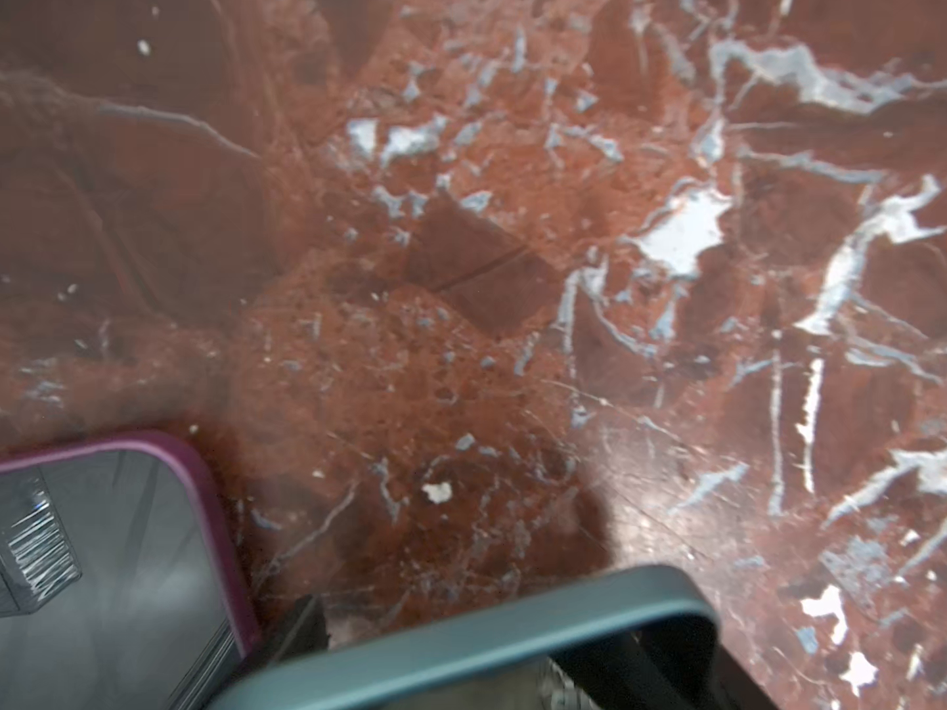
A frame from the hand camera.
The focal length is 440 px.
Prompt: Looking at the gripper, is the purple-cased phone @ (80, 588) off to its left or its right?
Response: left

